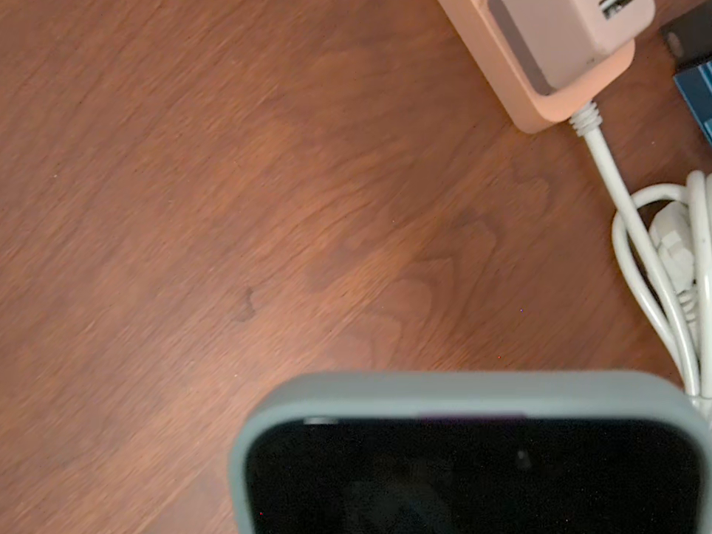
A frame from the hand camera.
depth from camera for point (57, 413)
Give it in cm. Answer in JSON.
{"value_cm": 23.9}
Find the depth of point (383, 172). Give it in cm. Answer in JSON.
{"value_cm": 22.2}
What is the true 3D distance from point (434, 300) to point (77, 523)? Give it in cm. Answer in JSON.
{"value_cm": 17.6}
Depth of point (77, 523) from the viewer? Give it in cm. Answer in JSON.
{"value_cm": 24.5}
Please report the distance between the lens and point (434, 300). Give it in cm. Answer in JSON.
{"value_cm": 22.8}
